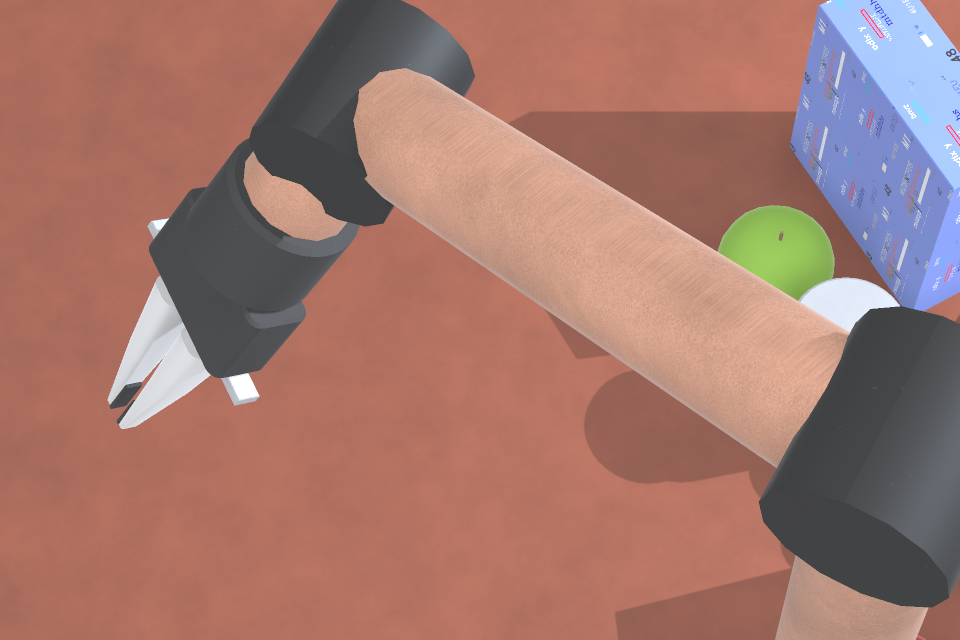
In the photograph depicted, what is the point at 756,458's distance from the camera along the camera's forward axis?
70.29 inches

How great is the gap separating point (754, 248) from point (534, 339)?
0.173 meters

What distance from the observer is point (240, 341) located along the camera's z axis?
1.282 metres

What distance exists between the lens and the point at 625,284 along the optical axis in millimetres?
1019

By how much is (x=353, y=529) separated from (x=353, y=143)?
25.49 inches

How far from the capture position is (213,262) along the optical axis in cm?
125.7

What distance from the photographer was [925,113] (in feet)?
5.500

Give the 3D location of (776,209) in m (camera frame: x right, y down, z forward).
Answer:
(0.208, -0.078, 1.791)

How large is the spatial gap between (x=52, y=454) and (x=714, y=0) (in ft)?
1.986

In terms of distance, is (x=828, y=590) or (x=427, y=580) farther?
(x=427, y=580)

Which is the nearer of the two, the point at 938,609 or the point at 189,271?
the point at 189,271

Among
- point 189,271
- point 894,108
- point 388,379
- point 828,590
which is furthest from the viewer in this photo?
point 388,379

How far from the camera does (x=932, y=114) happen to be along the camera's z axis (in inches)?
65.98

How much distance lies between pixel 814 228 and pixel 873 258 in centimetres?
7.6

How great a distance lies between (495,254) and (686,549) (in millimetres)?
710

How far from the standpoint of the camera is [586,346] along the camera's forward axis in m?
1.823

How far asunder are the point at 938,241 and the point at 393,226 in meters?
0.399

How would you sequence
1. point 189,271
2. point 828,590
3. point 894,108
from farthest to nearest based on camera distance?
point 894,108, point 189,271, point 828,590

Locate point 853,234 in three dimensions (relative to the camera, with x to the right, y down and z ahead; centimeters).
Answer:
(27.1, -6.2, 185.5)

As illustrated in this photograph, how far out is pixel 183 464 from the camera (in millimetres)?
1788

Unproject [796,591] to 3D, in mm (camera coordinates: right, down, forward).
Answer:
(131, 112, 1053)

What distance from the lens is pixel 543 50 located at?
192.8 cm
